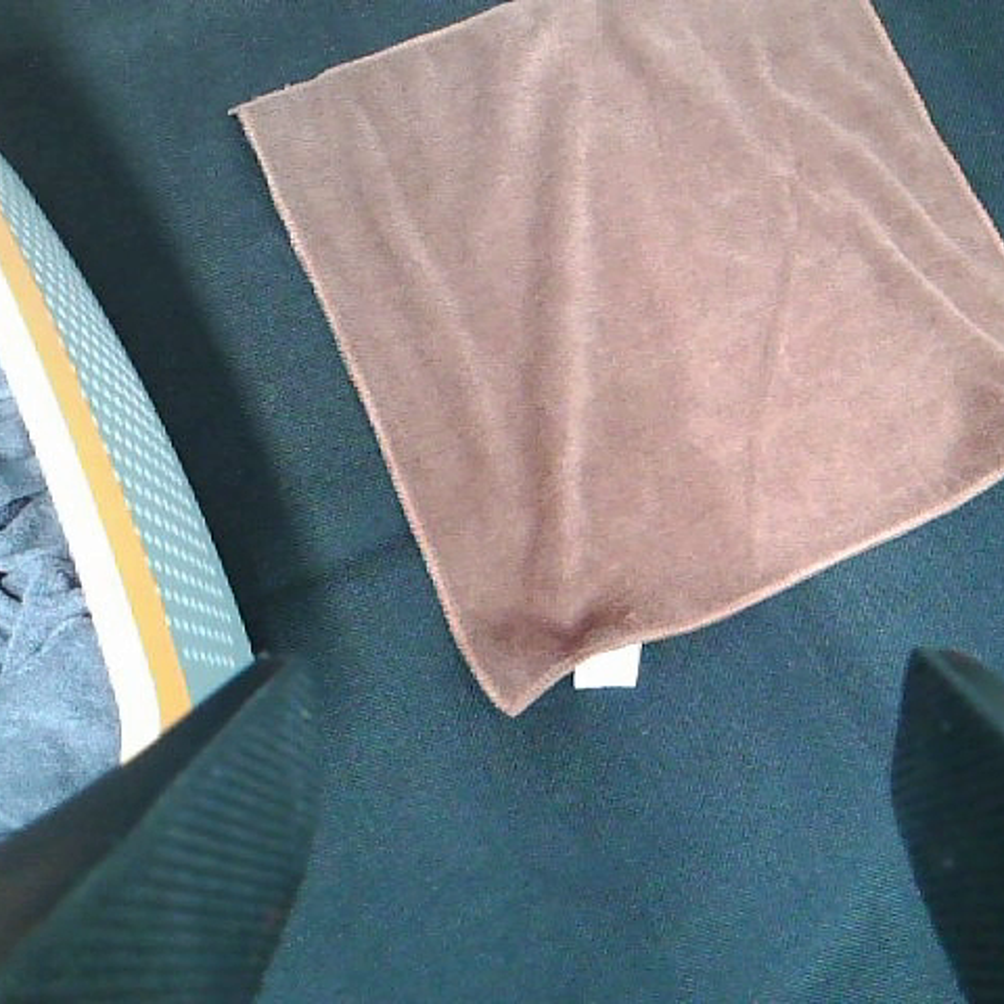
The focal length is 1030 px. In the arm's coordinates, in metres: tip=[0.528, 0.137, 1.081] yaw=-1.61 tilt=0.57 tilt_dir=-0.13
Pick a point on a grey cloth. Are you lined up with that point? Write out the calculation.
Grey cloth: pixel (30, 726)
Going straight down, the gripper lands at: (538, 688)
Gap right in the image ~ -0.178 m
Gap up in the image ~ -0.015 m
Image right, in the arm's axes = (cos(yaw), sin(yaw)) = (cos(-1.61), sin(-1.61)) = (-0.039, -0.999)
Image up, in the arm's axes = (-sin(yaw), cos(yaw)) = (0.999, -0.039)
Move = gap right * image right + gap up * image up = -0.178 * (-0.039, -0.999) + (-0.015) * (0.999, -0.039) = (-0.008, 0.178) m
Target = tip + move = (0.528, 0.137) + (-0.008, 0.178) = (0.520, 0.315) m
Distance to move = sqrt((-0.008)**2 + 0.178**2) = 0.178 m
Lined up (within 0.02 m)? 0.178 >= 0.02, so no
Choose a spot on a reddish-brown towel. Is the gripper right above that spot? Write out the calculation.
Reddish-brown towel: pixel (689, 325)
Going straight down, the gripper lands at: (538, 688)
Gap right in the image ~ 0.069 m
Gap up in the image ~ 0.176 m
Image right, in the arm's axes = (cos(yaw), sin(yaw)) = (cos(-1.61), sin(-1.61)) = (-0.039, -0.999)
Image up, in the arm's axes = (-sin(yaw), cos(yaw)) = (0.999, -0.039)
Move = gap right * image right + gap up * image up = 0.069 * (-0.039, -0.999) + 0.176 * (0.999, -0.039) = (0.173, -0.076) m
Target = tip + move = (0.528, 0.137) + (0.173, -0.076) = (0.701, 0.061) m
Distance to move = sqrt(0.173**2 + (-0.076)**2) = 0.189 m
Lined up (within 0.02 m)? 0.189 >= 0.02, so no
